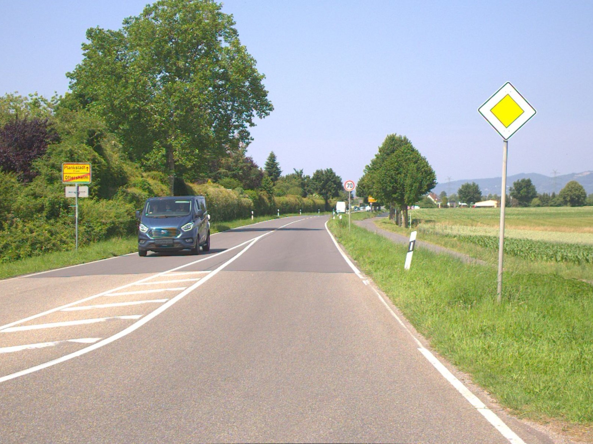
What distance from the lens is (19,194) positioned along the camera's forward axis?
4811 cm

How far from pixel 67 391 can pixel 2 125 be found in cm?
5046

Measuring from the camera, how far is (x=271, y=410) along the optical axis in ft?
30.8

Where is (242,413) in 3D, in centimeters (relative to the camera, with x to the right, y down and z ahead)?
(-39, 139, 922)

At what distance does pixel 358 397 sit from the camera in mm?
10186

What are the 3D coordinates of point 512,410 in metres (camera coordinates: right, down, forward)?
(1.61, 1.40, 9.46)

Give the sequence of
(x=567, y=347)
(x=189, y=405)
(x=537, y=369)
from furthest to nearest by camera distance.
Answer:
(x=567, y=347) → (x=537, y=369) → (x=189, y=405)

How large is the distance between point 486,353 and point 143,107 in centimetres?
6526

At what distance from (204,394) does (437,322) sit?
615cm

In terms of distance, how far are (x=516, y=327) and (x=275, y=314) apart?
4937 millimetres

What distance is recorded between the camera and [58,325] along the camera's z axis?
53.4ft

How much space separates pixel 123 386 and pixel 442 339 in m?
4.65

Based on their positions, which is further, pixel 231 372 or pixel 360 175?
pixel 360 175

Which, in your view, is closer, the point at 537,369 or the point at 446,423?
the point at 446,423

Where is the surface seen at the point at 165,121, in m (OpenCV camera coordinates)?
(-8.03, -6.12, 77.62)

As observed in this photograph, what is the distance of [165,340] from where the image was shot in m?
14.2

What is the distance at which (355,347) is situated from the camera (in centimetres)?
1378

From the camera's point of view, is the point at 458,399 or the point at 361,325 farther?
the point at 361,325

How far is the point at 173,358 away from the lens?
40.9 feet

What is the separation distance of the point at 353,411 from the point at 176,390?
1.74m

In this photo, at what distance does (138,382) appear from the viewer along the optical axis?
35.8ft

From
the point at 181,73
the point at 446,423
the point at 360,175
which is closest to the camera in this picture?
the point at 446,423

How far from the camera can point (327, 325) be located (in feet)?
54.0
